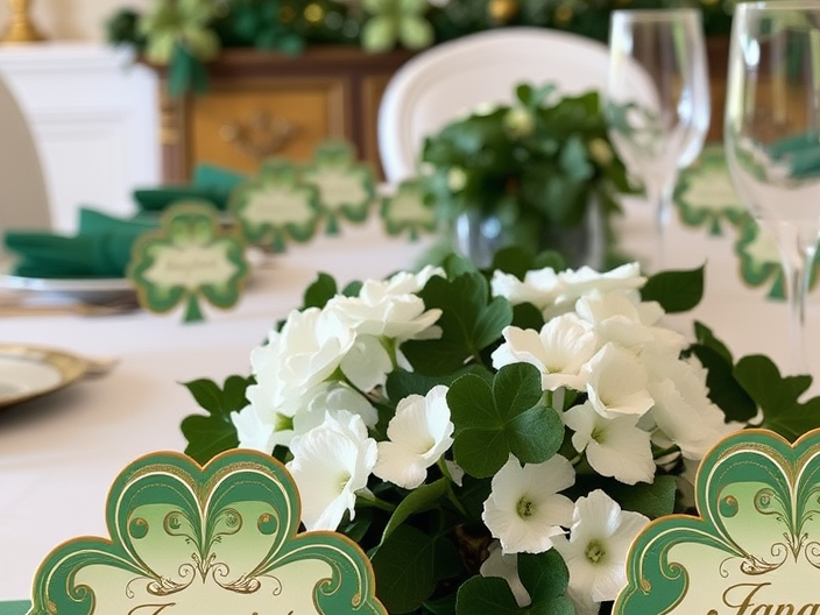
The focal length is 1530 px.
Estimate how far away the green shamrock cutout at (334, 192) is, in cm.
185.4
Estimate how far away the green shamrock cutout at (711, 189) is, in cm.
182.6
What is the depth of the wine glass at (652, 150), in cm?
125.6
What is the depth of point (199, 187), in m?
1.950
